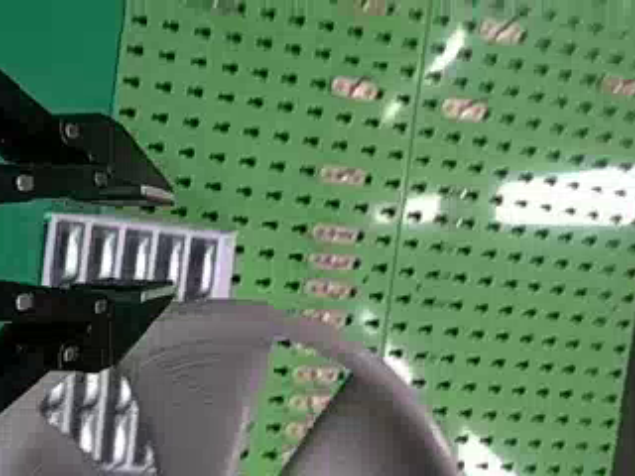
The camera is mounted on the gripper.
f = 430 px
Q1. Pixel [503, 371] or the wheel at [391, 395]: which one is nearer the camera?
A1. wheel at [391, 395]

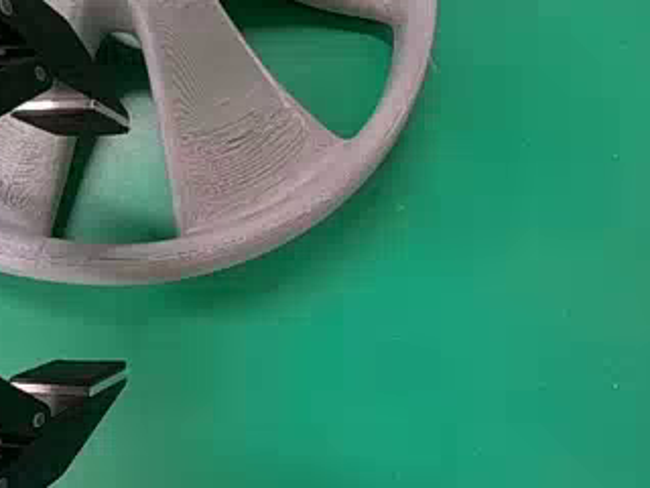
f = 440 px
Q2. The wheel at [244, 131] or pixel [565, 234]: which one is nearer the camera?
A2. wheel at [244, 131]

